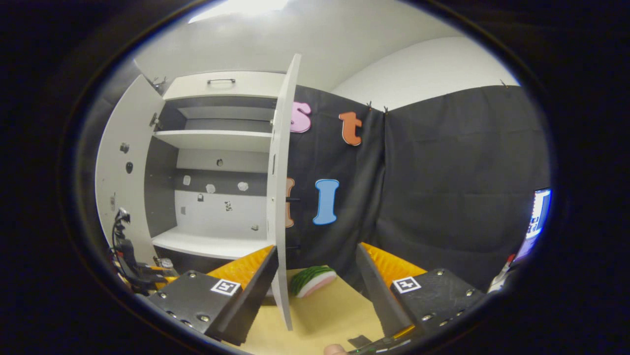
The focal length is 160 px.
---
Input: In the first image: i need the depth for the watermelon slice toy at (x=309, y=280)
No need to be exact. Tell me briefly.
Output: 23 in or so.
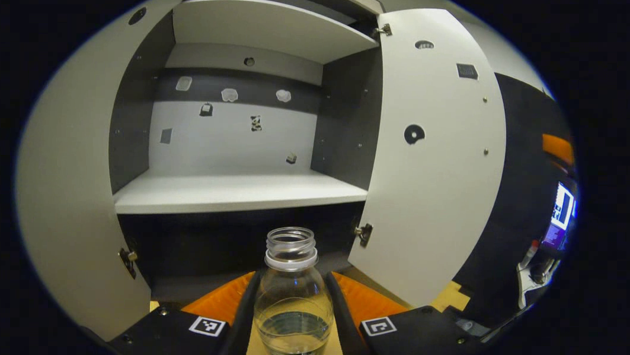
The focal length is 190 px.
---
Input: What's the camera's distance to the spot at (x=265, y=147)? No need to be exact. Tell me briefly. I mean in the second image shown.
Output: 21 in, roughly.
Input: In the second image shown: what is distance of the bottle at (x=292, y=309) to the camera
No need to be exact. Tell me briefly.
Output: 4 in from the camera.
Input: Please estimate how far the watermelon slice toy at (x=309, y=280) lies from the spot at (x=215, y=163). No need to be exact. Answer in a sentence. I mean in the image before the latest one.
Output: They're about 29 in apart.
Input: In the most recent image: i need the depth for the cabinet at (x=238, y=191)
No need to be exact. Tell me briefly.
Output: About 11 in from the camera.
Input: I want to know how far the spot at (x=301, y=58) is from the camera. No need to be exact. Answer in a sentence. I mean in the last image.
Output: Its depth is about 20 in.
